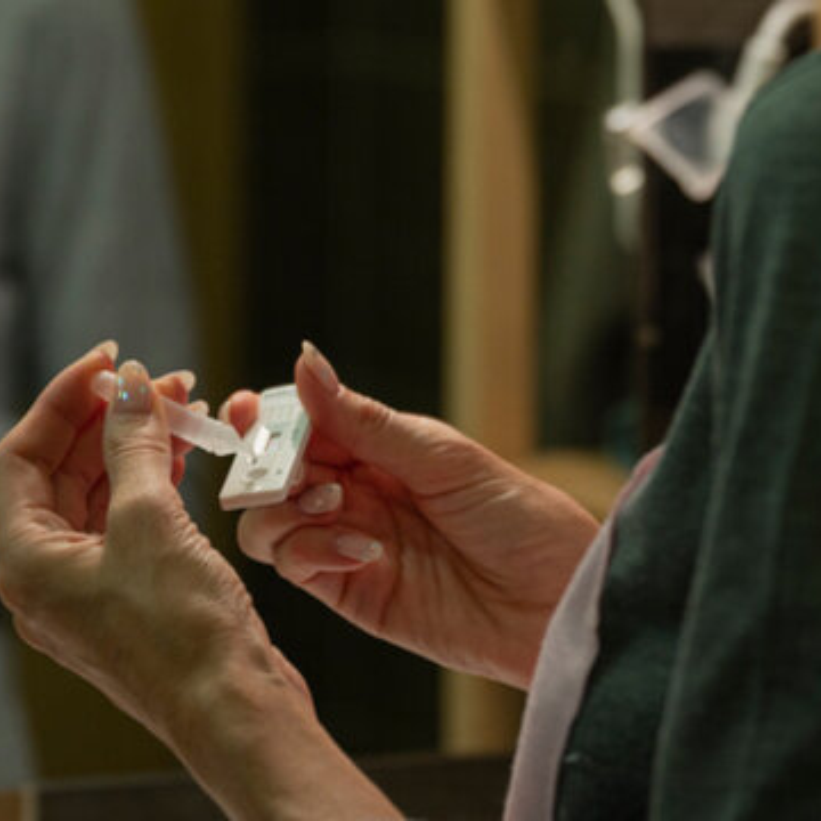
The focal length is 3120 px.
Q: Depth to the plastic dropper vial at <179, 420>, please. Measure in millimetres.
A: The plastic dropper vial at <179, 420> sits about 958 millimetres away.
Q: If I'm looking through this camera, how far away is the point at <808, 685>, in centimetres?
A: It's 71.7 centimetres away.
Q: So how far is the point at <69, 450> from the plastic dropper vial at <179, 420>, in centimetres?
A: Best guess: 3.5 centimetres.
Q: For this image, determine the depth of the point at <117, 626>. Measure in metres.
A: Looks like 0.884 metres.
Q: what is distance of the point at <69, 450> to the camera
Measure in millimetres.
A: About 962 millimetres from the camera.
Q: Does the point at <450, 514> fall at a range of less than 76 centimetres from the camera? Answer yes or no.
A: no
